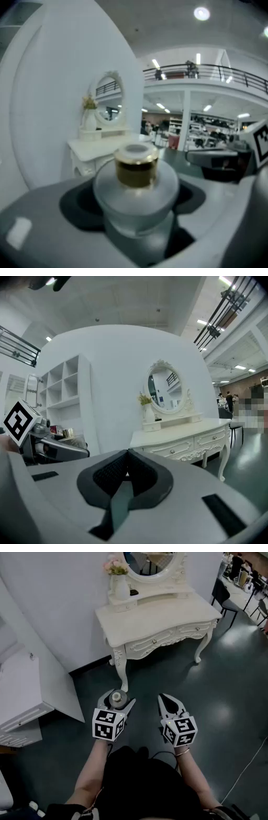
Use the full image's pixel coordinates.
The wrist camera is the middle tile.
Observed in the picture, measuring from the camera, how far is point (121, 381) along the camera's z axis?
993 millimetres

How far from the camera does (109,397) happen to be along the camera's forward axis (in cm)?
99.1

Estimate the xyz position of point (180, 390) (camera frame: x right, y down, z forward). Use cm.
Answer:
(61.8, -25.5, 95.2)

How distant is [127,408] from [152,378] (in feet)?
1.62

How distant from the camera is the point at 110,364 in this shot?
3.313ft

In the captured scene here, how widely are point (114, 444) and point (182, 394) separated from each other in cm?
107.3

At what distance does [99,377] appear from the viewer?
101.0 cm

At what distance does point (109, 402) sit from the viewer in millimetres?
988

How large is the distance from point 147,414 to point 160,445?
38.6cm

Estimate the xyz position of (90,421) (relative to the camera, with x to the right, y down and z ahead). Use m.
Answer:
(-0.533, 0.140, 0.880)

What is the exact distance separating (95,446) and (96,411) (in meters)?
0.45

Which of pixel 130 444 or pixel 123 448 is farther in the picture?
pixel 123 448

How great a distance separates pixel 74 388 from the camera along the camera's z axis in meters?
0.95

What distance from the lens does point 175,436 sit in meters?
0.51

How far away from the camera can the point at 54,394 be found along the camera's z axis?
0.90m

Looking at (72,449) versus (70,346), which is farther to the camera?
(70,346)

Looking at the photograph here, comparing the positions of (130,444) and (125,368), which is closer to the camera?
(130,444)
